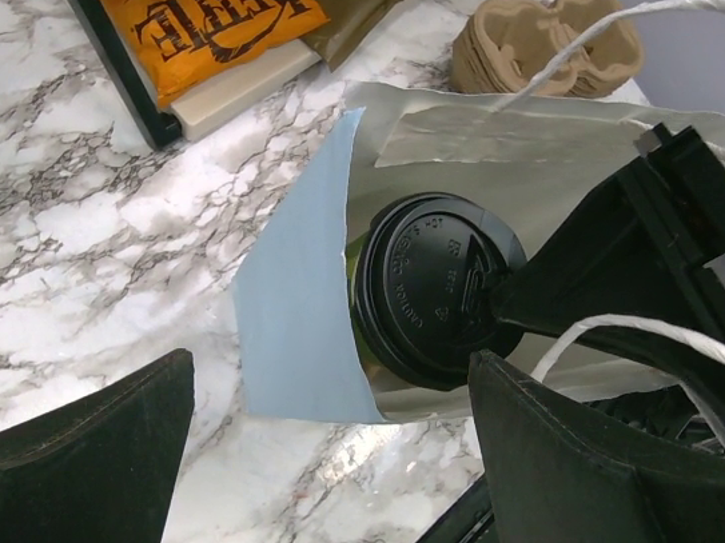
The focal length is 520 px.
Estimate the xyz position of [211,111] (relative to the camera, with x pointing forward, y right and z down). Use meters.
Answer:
(0.427, -0.122, -0.130)

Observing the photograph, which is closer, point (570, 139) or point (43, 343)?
point (570, 139)

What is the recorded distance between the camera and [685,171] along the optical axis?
0.16 metres

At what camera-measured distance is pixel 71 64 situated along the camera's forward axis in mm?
424

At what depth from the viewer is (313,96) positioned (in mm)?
501

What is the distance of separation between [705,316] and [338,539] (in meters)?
0.34

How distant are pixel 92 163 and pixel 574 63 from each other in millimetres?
451

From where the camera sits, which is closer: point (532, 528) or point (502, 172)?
point (532, 528)

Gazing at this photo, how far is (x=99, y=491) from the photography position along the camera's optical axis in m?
0.09

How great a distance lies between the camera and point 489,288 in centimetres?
24.1

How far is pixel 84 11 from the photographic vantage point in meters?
0.35

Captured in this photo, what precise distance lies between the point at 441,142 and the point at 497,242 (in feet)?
0.17

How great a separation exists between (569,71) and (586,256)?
38.8cm

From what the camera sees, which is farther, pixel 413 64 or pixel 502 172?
pixel 413 64

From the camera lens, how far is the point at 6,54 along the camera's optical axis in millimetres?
407

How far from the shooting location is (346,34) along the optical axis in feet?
1.59

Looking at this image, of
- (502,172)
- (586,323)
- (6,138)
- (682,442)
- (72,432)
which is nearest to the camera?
(72,432)

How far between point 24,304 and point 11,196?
8.3 centimetres

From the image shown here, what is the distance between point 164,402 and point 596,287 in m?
0.15

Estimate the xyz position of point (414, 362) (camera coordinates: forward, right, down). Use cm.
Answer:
(22.4, 2.2, 3.9)

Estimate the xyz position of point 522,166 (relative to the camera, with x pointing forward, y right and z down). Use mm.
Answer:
(282, 85, -56)

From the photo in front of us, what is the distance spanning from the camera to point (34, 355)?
35.7cm

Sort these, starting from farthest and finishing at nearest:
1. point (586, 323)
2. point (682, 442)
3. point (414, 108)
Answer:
point (682, 442) > point (414, 108) > point (586, 323)
